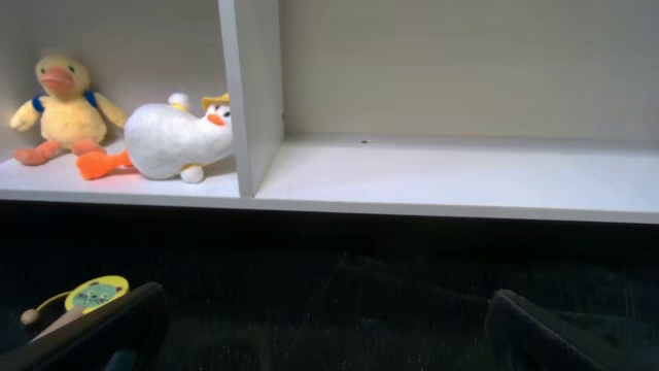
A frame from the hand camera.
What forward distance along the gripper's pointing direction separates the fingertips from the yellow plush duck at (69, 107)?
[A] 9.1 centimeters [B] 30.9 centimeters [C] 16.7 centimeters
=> B
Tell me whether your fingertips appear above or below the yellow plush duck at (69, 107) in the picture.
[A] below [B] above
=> A
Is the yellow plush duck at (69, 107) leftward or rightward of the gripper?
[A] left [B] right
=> A
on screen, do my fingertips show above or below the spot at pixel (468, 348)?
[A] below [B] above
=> B
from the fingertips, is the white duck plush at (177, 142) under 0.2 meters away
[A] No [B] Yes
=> A
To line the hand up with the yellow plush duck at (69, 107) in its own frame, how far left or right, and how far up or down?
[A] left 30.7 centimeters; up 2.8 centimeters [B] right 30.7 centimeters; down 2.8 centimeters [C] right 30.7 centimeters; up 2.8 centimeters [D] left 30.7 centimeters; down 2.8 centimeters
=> D
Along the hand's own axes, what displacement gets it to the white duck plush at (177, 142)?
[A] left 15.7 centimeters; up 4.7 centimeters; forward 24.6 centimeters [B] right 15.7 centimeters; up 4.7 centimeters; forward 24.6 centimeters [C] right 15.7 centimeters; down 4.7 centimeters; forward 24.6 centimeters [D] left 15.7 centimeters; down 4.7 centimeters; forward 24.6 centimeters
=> D
